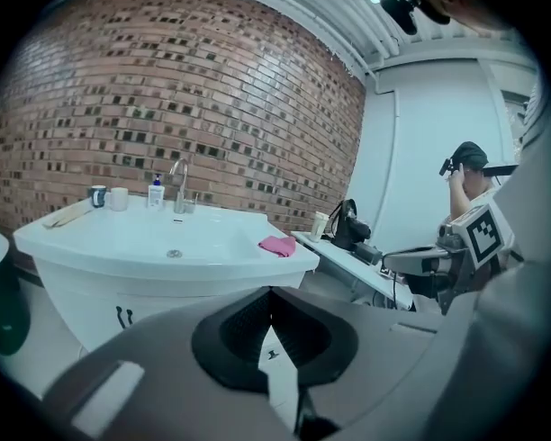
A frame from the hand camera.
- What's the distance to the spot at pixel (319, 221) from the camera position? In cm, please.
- Looks like 80.6 cm.
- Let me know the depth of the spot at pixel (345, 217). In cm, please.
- 82.8 cm.
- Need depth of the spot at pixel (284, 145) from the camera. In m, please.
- About 0.805 m from the camera.
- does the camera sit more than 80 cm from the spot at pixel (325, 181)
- Yes.
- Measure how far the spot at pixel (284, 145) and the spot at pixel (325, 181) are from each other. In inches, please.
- Looks like 19.0 in.
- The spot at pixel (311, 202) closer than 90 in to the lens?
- Yes.
